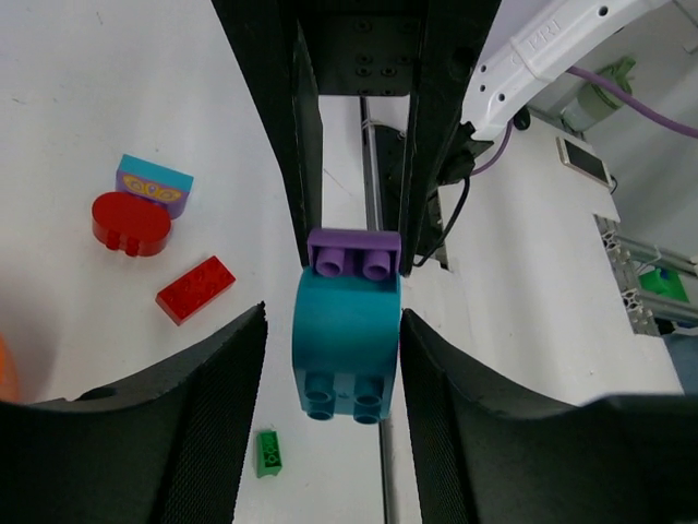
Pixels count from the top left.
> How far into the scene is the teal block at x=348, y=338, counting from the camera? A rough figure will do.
13 centimeters
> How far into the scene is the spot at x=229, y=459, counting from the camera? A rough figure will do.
11 centimeters
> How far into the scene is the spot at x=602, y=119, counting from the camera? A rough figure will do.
93 centimeters
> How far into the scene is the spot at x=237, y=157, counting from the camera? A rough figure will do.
48 centimeters
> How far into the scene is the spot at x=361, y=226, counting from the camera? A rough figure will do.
53 centimeters
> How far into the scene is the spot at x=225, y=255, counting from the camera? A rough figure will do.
42 centimeters
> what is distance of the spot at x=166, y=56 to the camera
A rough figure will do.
49 centimeters
